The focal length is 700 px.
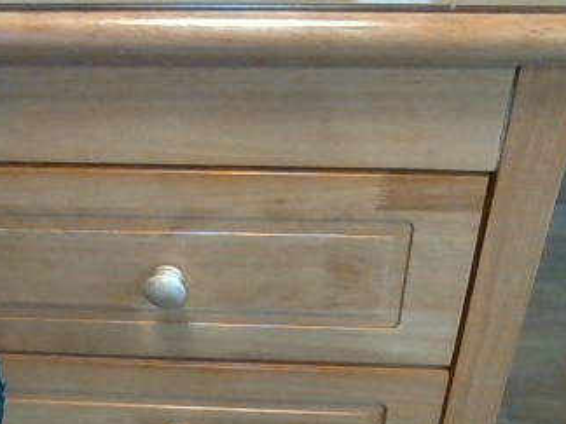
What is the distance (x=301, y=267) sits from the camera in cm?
42.7

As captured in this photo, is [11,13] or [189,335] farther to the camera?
[189,335]

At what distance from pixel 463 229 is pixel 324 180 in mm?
88

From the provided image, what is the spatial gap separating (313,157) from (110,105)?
114 mm

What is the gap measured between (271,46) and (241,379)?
239 millimetres

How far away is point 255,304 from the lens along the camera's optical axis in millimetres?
442

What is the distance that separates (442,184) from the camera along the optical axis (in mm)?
397

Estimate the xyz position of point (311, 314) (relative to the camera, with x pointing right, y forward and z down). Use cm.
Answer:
(1.8, 44.7, 6.6)

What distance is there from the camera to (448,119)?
374 mm

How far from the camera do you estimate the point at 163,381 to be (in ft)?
1.565

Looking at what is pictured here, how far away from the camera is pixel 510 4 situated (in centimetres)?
35.0

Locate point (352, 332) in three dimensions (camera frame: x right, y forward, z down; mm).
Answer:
(44, 455, 78)

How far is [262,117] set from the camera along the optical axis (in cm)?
37.2

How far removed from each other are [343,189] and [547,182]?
0.112 m

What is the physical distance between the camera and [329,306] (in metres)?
0.444

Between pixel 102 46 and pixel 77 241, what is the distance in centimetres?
13.2

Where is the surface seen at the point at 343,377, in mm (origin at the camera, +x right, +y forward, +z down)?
(40, 474, 112)

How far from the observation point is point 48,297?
438 millimetres

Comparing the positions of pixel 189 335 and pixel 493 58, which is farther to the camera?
pixel 189 335

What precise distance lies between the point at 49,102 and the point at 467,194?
0.236m
